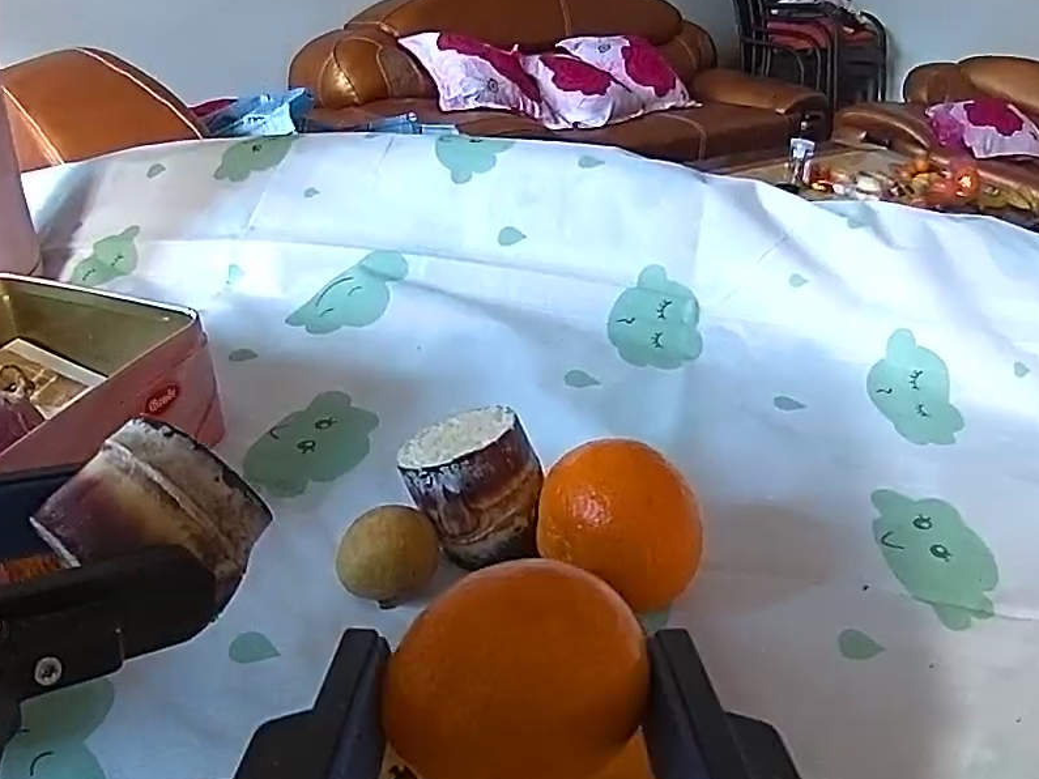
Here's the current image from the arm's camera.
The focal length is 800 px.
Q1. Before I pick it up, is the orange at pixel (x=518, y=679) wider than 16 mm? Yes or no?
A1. Yes

